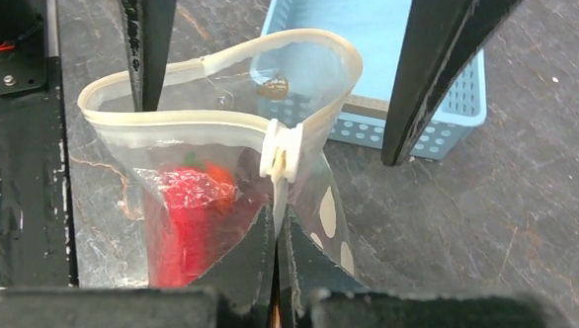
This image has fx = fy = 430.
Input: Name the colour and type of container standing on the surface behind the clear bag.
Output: light blue plastic basket
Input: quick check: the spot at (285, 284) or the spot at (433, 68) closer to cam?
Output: The spot at (285, 284).
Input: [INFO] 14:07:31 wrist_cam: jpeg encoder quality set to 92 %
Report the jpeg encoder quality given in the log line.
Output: 92 %
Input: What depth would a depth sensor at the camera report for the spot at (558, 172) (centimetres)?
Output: 44.3 centimeters.
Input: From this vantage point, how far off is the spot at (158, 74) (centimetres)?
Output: 14.2 centimeters.
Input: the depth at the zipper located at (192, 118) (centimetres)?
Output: 13.4 centimeters.
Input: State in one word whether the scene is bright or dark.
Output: bright
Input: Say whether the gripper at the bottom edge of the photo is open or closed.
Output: closed on the bag
